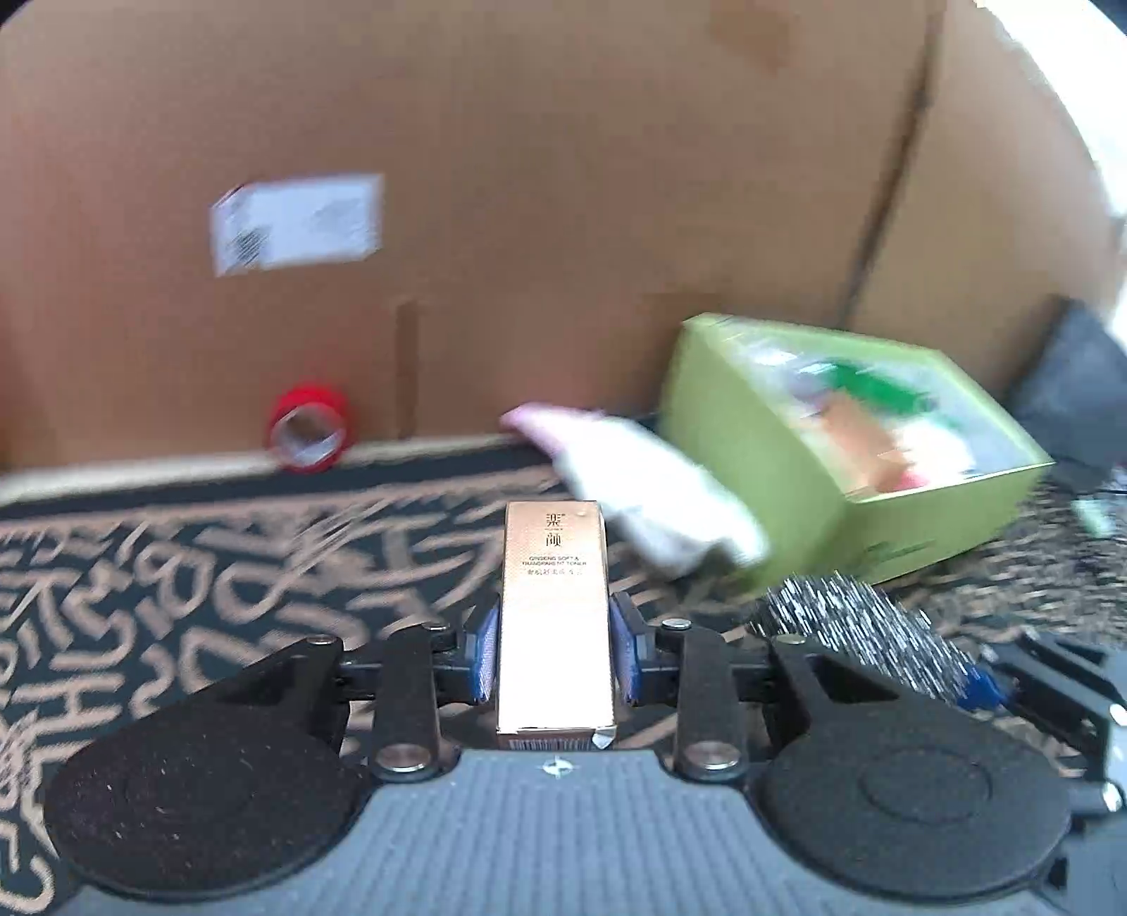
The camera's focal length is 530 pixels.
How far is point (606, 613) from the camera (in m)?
0.130
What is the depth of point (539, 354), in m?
0.305
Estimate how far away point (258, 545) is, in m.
0.216
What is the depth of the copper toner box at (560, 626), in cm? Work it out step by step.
Physical size ≈ 2.7 cm
Edges: (500, 626), (608, 626)
Size in the image = 608 - 500 = 108 px
Depth = focal length * physical size / size in the image = 530 * 2.7 / 108 = 13.2 cm
